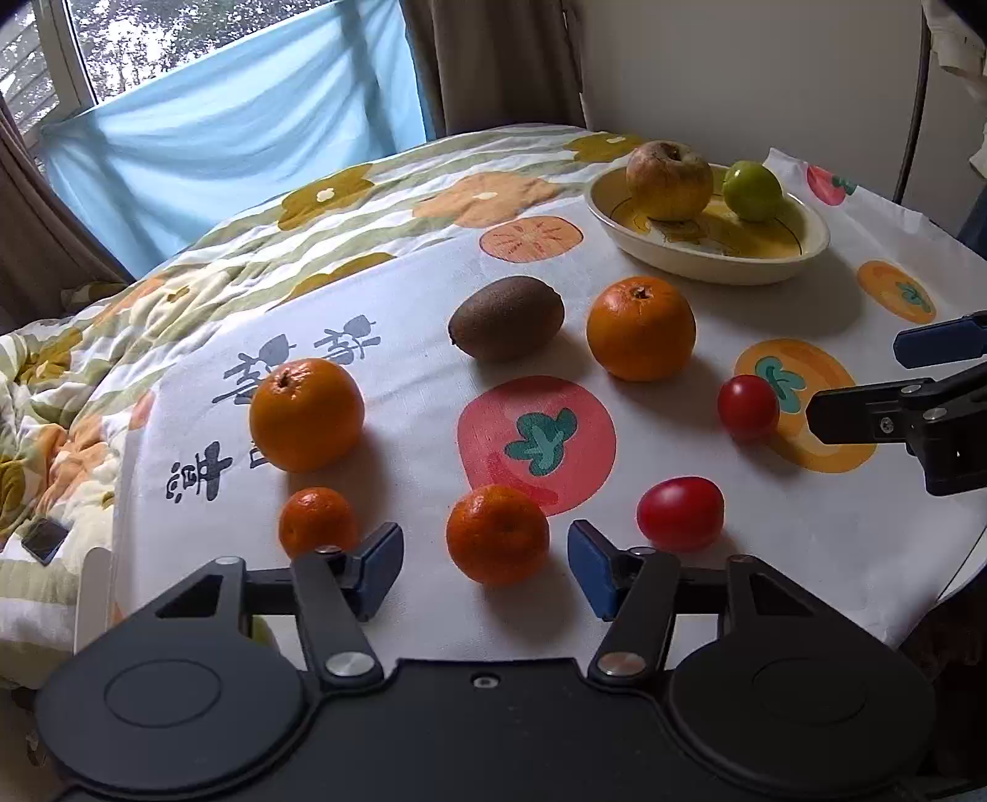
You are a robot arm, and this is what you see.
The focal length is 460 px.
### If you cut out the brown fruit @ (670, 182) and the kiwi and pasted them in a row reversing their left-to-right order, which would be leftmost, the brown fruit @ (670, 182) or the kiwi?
the brown fruit

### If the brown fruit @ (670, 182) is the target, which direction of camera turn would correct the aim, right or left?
right

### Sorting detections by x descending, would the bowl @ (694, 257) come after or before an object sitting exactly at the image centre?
before

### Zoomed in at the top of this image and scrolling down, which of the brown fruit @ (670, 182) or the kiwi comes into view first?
the brown fruit

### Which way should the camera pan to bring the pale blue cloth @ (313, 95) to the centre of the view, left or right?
left

